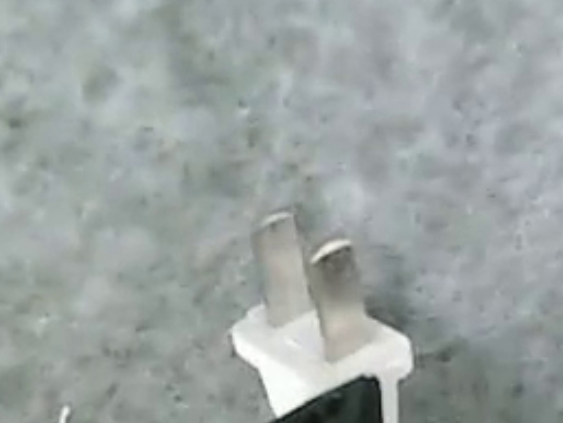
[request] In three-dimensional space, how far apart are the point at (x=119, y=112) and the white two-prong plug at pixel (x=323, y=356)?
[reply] 4.1cm or so.
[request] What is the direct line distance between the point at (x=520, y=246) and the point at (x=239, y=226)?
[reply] About 3.8cm apart.
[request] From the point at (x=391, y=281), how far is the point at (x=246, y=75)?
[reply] Looks like 3.4cm.
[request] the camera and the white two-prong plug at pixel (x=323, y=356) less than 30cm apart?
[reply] Yes
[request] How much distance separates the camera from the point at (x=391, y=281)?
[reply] About 13.6cm.
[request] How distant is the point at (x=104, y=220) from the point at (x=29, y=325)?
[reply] Around 1.8cm, point to point.
